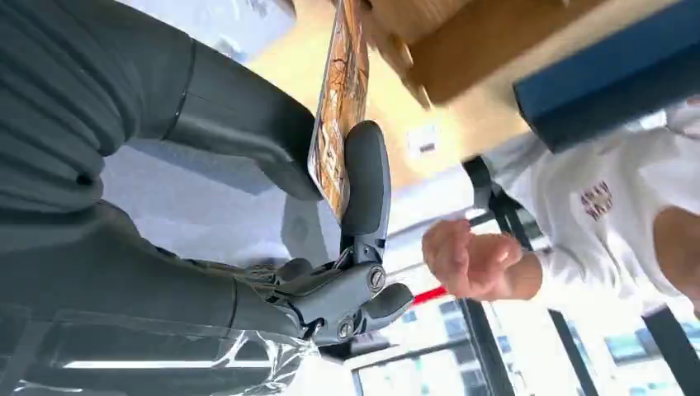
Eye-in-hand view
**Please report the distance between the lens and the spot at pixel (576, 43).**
43.7 cm

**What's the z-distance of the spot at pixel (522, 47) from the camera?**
21.9 cm

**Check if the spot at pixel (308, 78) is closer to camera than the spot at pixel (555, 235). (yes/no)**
yes

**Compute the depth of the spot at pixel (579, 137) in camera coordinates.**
40.5 cm

